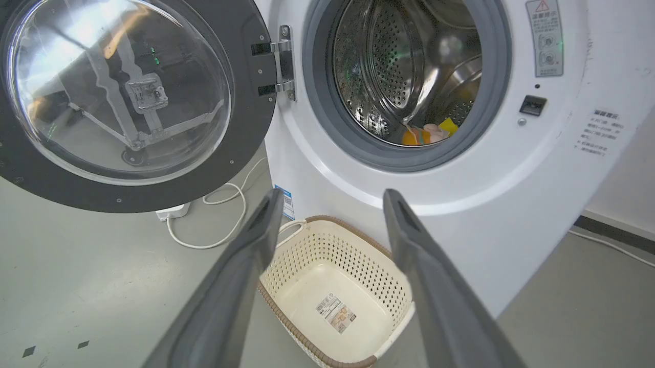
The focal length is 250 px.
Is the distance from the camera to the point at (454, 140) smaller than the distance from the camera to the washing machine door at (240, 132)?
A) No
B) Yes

B

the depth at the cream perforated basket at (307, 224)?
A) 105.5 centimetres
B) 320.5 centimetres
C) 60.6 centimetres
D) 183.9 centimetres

C

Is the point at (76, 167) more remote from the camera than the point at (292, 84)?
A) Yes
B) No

B

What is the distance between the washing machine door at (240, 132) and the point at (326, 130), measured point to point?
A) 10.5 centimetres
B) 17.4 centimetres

B

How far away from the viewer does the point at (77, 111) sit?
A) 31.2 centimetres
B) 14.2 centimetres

A

